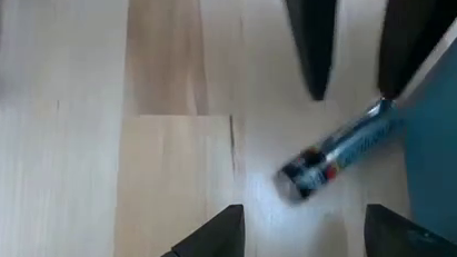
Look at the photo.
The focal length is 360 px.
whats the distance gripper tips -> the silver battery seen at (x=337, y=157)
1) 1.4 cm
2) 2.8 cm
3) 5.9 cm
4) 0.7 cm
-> 2) 2.8 cm
